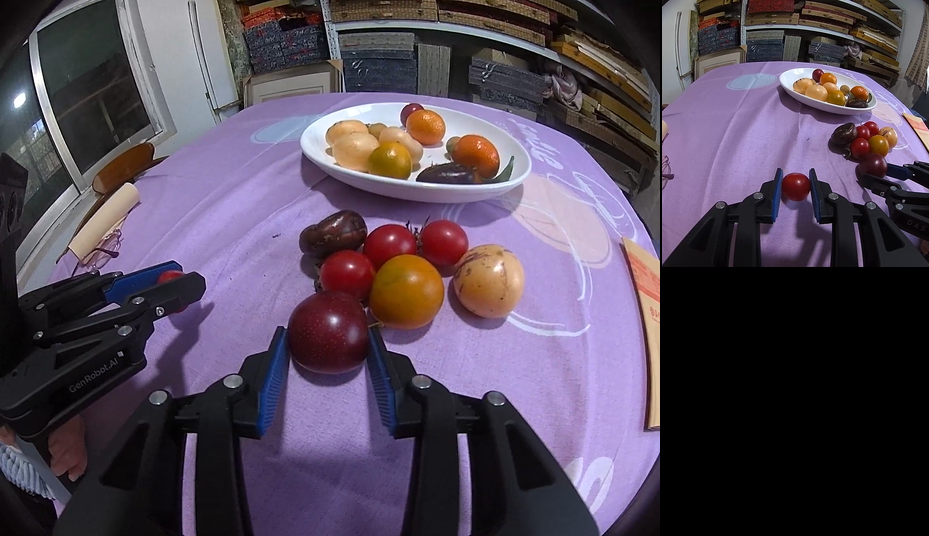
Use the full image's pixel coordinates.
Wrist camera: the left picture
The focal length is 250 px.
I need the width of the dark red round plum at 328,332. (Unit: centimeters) 3.7 centimeters.
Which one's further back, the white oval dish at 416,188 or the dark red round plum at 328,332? The white oval dish.
